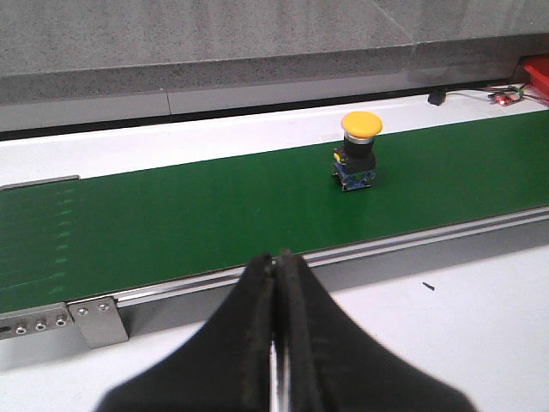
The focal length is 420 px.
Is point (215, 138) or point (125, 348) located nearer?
point (125, 348)

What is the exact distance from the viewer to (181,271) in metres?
0.351

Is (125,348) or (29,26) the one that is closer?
(125,348)

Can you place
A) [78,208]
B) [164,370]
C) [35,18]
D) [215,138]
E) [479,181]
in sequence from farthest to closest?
1. [35,18]
2. [215,138]
3. [479,181]
4. [78,208]
5. [164,370]

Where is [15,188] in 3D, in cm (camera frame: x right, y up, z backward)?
(-25.8, -0.1, -42.1)

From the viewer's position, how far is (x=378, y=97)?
70.6 cm

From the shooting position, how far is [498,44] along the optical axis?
2.192 feet

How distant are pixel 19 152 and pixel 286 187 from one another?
1.258 ft

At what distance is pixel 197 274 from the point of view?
13.77 inches

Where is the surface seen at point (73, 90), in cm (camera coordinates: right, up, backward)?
(-26.6, 12.7, -55.9)

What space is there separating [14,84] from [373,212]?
47.1cm

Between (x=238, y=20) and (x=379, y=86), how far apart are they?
0.251 metres

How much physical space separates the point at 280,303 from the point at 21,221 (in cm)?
37.0

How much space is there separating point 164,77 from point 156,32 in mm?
102

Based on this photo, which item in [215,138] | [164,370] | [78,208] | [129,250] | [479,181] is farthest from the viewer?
[215,138]

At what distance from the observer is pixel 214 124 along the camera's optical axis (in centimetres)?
63.0

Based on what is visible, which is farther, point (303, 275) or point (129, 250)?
point (129, 250)

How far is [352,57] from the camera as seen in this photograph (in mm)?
620

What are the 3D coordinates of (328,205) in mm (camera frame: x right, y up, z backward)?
(52, -18, -412)

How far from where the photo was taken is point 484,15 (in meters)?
0.727

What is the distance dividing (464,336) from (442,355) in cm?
3.1

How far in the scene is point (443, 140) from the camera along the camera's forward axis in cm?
49.3

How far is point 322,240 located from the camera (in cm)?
37.8
